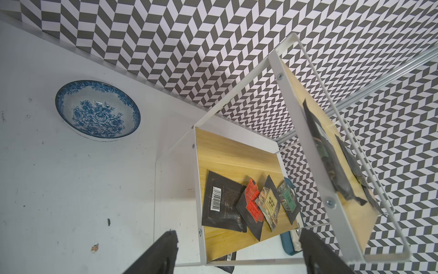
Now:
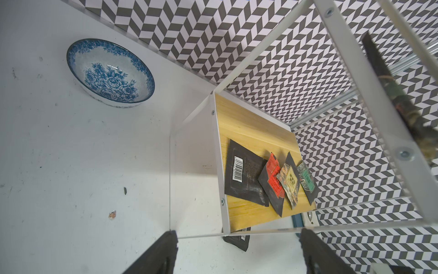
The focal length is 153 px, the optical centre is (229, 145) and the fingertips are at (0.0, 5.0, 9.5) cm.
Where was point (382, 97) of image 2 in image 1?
[316, 155]
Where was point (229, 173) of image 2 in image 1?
[207, 204]
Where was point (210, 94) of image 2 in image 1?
[191, 128]
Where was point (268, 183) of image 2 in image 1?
[246, 209]
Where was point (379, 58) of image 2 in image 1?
[313, 122]
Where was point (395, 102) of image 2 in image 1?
[323, 160]
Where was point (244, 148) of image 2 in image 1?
[223, 177]
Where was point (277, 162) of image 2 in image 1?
[256, 187]
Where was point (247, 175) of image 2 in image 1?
[225, 204]
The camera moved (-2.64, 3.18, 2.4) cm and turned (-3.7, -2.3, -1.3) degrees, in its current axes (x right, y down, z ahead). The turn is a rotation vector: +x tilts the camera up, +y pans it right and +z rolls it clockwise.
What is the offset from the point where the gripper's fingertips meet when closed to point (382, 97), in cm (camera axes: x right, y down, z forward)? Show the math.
Same point in image 1: (316, 155)
Lens distortion: small
Corrected for the turn = (316, 155) rotated by (3.7, 2.3, 1.3) degrees = (324, 147)
Shift in x = 324 - 382 = -58 px
Pixels from centre = 324 - 229 = 95 px
Depth = (focal length · move right - pixels from centre · move ahead) / shift = (153 · (-2.64) - 95 · 2.4) / (-58) = (-403.92 - 228) / (-58) = -631.92 / (-58) = 10.9 cm
Right of the camera ≈ 10.9 cm
Down from the camera ≈ -3.2 cm
From the fingertips = (right, down, depth) - fingertips = (10.9, -3.2, 10.9) - (0.0, 5.0, 9.5) = (10.9, -8.2, 1.4) cm
Is that point where the fingertips would close? no
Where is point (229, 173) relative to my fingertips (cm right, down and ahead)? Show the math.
Same point in image 1: (207, 204)
Lens distortion: small, but non-square pixels can throw off triangulation
Estimated depth ≈ 21.3 cm
Right of the camera ≈ 0.0 cm
Down from the camera ≈ 3.7 cm
From the fingertips = (right, down, depth) - fingertips = (0.0, 3.7, 21.3) - (0.0, 5.0, 9.5) = (0.0, -1.3, 11.8) cm
Is that point where the fingertips would close? no
